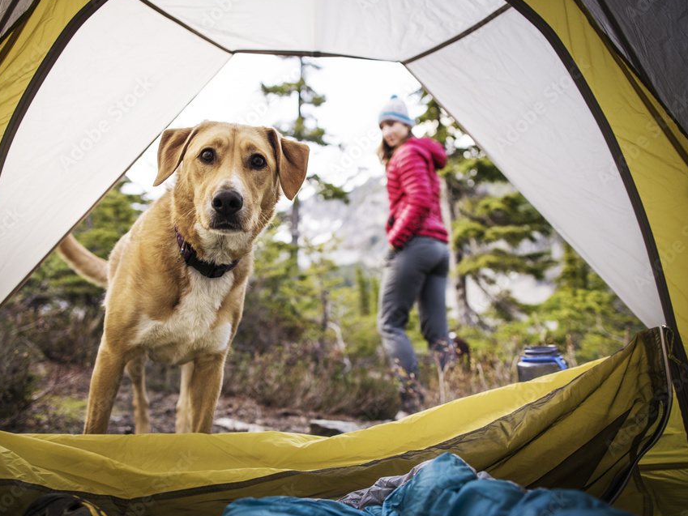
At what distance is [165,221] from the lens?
7.32ft

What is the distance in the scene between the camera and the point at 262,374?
4.41 m

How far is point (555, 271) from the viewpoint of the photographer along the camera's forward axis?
42.4 m

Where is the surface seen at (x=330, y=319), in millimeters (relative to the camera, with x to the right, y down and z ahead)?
(-217, 930, 6919)

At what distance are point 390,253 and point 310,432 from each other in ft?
4.81

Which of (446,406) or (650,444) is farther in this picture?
(446,406)

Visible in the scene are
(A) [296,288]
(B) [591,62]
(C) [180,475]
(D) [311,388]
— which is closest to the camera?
(C) [180,475]

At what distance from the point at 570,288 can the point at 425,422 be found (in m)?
6.34

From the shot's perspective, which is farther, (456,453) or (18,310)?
(18,310)

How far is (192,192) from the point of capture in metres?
2.13

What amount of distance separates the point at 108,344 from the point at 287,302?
148 inches

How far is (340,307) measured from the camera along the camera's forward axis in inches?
290

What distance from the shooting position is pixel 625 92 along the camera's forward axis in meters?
1.97

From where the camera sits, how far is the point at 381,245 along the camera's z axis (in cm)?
5809

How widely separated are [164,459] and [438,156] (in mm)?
2883

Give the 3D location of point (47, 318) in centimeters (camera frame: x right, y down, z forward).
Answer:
(-297, 61, 443)

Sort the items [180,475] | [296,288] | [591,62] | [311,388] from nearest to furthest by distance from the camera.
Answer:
[180,475]
[591,62]
[311,388]
[296,288]

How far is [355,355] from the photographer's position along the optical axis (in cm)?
576

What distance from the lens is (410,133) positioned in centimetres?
373

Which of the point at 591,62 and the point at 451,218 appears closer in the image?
the point at 591,62

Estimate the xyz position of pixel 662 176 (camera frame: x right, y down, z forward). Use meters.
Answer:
(1.32, -0.34, 1.99)

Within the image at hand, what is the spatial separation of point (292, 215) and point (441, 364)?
345cm

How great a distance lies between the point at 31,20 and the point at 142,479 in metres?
1.85
